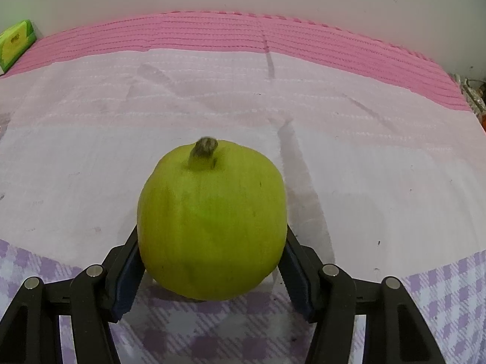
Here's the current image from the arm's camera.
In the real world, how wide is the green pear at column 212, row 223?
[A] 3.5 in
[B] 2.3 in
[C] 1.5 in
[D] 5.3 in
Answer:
[B] 2.3 in
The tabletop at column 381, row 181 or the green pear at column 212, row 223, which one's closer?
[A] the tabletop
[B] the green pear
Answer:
[B] the green pear
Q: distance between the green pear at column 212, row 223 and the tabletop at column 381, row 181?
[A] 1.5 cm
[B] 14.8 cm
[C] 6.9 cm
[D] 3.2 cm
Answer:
[B] 14.8 cm
